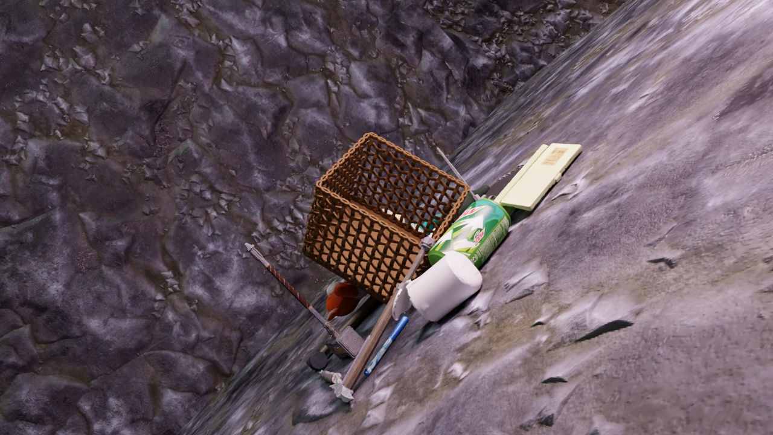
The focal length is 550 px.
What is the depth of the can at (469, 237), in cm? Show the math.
Edges: (489, 199), (431, 264)
Physical size parallel to the image plane ≈ 15.2 cm
Size in the image = √((489 − 431)² + (264 − 199)²) = 87 px
Depth = focal length × physical size ÷ size in the image = 550 × 15.2 ÷ 87 = 96.1 cm
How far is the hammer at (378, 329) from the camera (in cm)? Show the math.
Edges: (430, 235), (343, 402)
Physical size parallel to the image plane ≈ 32.4 cm
Size in the image = √((430 − 343)² + (402 − 235)²) = 188 px
Depth = focal length × physical size ÷ size in the image = 550 × 32.4 ÷ 188 = 94.8 cm
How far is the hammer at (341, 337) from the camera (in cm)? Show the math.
Edges: (252, 244), (359, 351)
Physical size parallel to the image plane ≈ 31.9 cm
Size in the image = √((359 − 252)² + (351 − 244)²) = 151 px
Depth = focal length × physical size ÷ size in the image = 550 × 31.9 ÷ 151 = 116.2 cm
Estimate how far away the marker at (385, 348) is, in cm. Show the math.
Edges: (407, 316), (364, 375)
Physical size parallel to the image plane ≈ 13.0 cm
Size in the image = √((407 − 364)² + (375 − 316)²) = 73 px
Depth = focal length × physical size ÷ size in the image = 550 × 13.0 ÷ 73 = 97.9 cm
